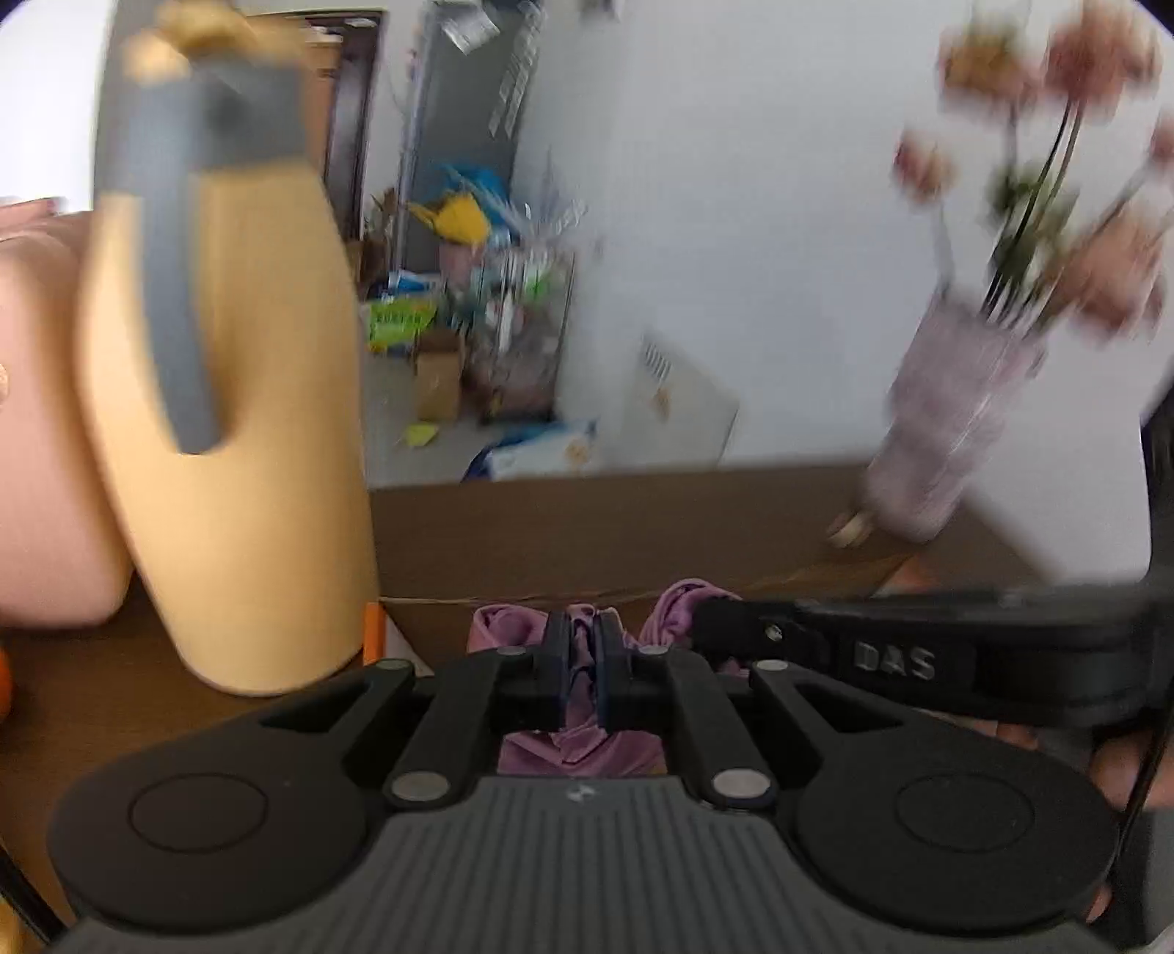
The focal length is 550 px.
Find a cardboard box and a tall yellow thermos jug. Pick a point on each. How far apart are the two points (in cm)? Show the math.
Cardboard box: pixel (438, 359), depth ≈ 187.9 cm
Tall yellow thermos jug: pixel (218, 362), depth ≈ 15.2 cm
Difference across the image ≈ 58.1 cm
Depth difference = 187.9 - 15.2 = 172.7 cm
Straight-line distance = √(difference across the image² + depth difference²) = √(58.1² + 172.7²) = 182.2 cm
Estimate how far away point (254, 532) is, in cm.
19.7
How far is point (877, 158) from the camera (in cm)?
68.3
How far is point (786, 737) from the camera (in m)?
0.071
